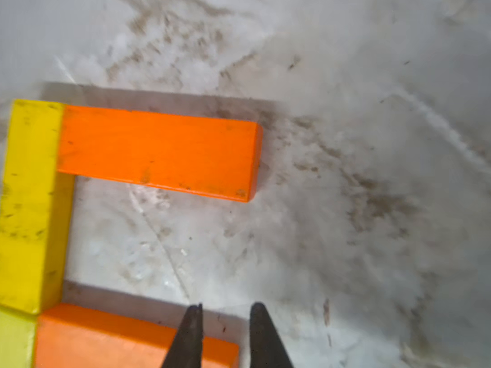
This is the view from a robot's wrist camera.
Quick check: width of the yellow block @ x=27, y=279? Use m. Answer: Approximately 0.032 m
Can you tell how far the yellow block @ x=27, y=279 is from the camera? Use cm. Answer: Approximately 13.6 cm
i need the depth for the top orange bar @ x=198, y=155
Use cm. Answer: Approximately 11.9 cm
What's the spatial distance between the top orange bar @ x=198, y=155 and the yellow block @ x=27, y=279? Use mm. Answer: Approximately 96 mm
